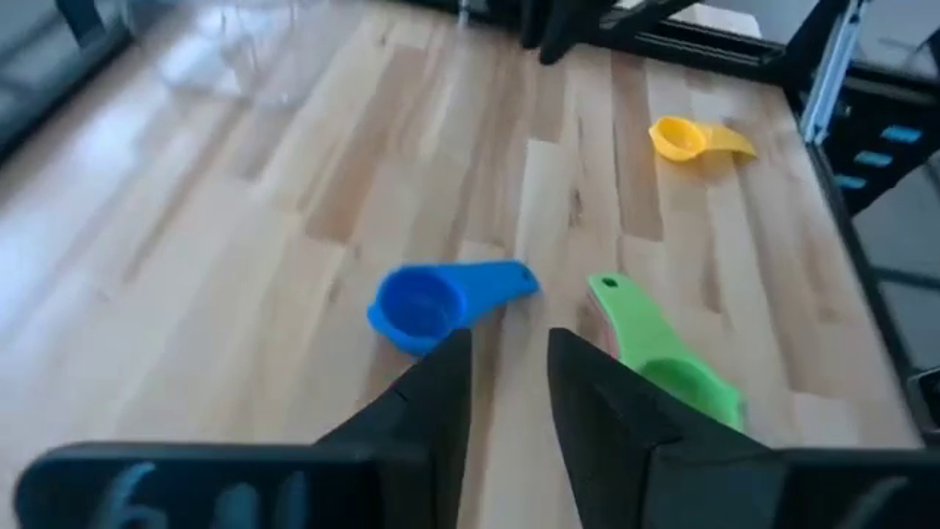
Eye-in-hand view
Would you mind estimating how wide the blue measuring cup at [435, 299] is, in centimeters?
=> 5.3
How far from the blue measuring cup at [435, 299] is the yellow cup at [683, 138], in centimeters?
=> 32.9
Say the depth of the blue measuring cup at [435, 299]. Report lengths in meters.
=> 0.342
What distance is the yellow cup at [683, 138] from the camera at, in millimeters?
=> 493
